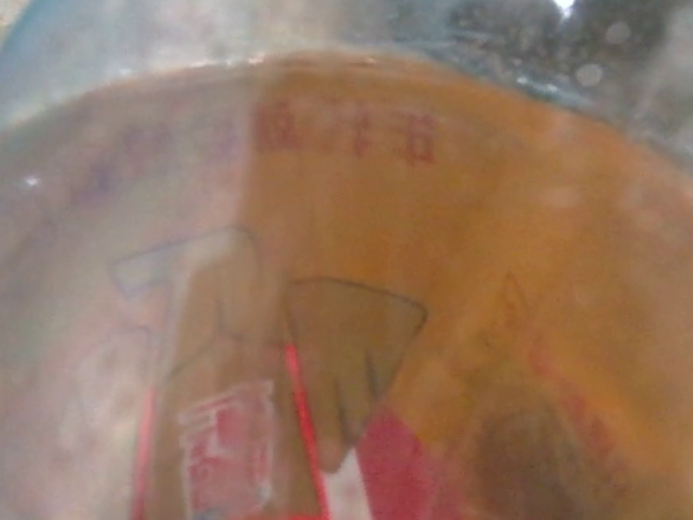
The z-distance from the camera to point (97,71) is 28.6 cm.
The z-distance from the camera to point (8,60) is 29.2 cm.
The z-distance from the camera to point (182,37) is 31.2 cm.
The z-distance from the camera to point (248,26) is 32.5 cm.
The z-distance from the camera to point (385,23) is 34.3 cm.
The z-distance from the camera to point (34,58) is 29.2 cm.
From the look of it, point (5,87) is 27.7 cm from the camera.
